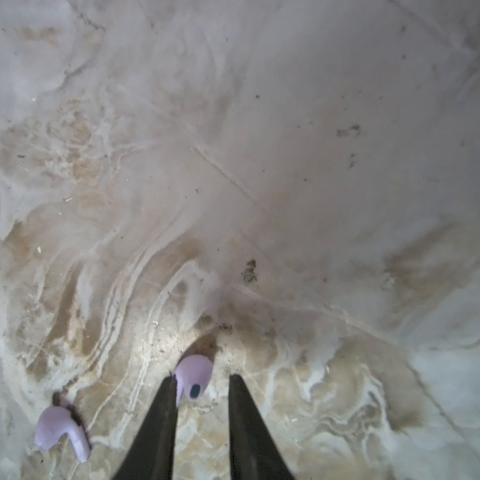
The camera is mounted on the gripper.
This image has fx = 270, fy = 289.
forward distance from the gripper tips along the gripper's axis to the lavender earbud seen at (58, 424):
2 centimetres
the lavender earbud seen at (58, 424) lateral offset from jaws:
left: 7 centimetres
